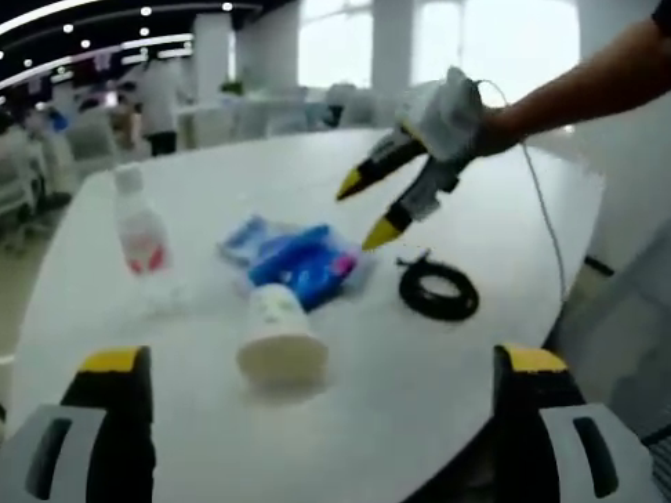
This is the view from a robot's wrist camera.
Is the point at x=459, y=328 out past 15 cm from the camera? Reply YES or NO.
YES.

Check if the point at x=236, y=430 is closer to camera than the point at x=351, y=242. Reply YES or NO.
YES.

Can you tell how much farther the camera is from the point at x=167, y=136 than from the point at x=156, y=177 (centimeters)? Just the number.
156.2

Camera-to-point at x=133, y=75 range (centimeters)? Just the number.
189.3

Depth to the point at x=496, y=75, please. Report lengths in centimeters. Just the number.
199.1

